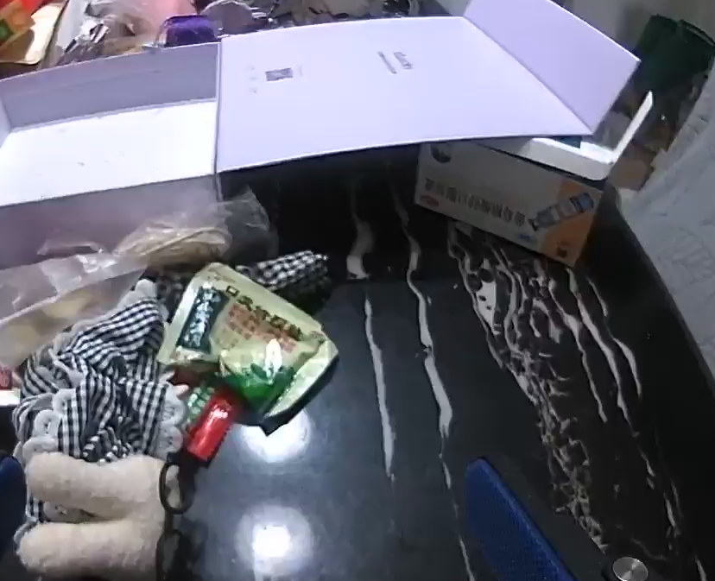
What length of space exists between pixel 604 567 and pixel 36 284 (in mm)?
220

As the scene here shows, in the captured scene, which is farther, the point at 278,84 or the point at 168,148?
the point at 168,148

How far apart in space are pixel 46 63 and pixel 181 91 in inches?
5.72

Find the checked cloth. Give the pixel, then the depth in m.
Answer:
(101, 401), 0.179 m

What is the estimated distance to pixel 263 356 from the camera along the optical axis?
0.816 feet

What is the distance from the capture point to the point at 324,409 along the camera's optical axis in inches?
9.76

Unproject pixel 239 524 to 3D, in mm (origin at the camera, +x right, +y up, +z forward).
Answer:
(-46, -99, 205)

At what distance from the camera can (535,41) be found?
0.347 meters

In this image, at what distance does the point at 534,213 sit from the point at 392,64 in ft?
0.477

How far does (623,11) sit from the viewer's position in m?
1.721

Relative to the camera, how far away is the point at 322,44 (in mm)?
387

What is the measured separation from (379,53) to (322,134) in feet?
0.411

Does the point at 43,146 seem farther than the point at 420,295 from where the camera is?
Yes

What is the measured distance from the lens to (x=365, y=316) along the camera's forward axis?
0.950 ft

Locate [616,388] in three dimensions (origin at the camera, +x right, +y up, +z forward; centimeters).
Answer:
(14.5, -5.1, 26.6)

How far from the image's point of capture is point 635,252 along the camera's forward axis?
346mm

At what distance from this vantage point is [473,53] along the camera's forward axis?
14.83 inches

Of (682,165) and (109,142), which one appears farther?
(682,165)
